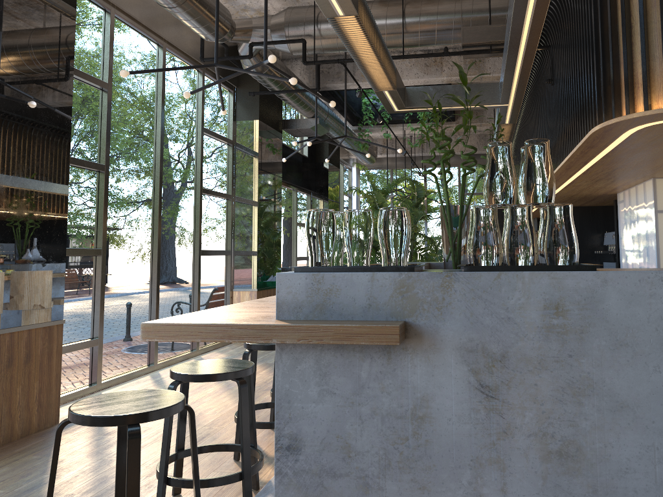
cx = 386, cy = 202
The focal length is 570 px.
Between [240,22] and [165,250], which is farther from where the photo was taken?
[165,250]

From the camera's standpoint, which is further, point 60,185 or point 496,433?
point 60,185

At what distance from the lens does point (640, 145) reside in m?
4.15

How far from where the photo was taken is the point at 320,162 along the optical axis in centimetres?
1251

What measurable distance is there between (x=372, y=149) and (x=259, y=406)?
11152mm

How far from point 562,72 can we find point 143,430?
14.7 feet

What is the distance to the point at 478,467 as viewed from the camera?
1714mm

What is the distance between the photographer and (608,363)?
1.68 metres

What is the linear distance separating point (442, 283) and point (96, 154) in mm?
4864

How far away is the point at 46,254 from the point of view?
14.1 feet

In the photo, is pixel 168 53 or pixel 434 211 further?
pixel 434 211

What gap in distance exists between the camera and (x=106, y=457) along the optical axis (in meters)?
3.63

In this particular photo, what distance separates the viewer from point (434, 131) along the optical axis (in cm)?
399

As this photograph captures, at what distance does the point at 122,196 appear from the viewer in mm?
5954

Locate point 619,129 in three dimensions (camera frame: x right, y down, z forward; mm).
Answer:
(1472, -459, 3624)

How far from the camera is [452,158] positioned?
16.2 m

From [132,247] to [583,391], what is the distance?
18.0 feet

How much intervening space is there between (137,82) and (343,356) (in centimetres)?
545

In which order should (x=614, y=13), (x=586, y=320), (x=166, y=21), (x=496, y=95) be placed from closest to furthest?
(x=586, y=320)
(x=614, y=13)
(x=496, y=95)
(x=166, y=21)

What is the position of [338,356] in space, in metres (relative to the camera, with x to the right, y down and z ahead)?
(-0.15, 0.48, 1.81)

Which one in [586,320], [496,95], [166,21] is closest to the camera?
[586,320]

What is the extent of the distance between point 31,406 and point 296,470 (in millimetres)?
3299

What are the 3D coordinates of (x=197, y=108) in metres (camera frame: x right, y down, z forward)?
(-2.50, -1.24, 7.58)
